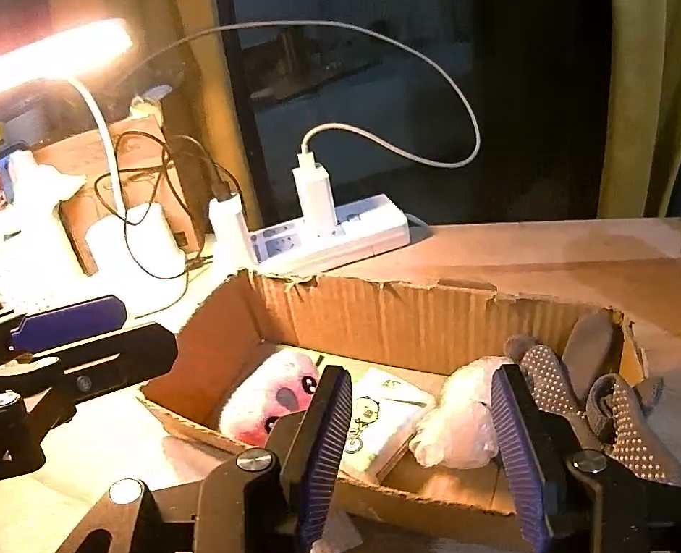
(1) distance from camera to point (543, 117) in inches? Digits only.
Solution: 31
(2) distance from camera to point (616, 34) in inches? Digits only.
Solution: 23
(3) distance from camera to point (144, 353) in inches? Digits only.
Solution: 6
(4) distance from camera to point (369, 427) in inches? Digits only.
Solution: 9
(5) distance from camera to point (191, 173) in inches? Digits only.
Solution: 19
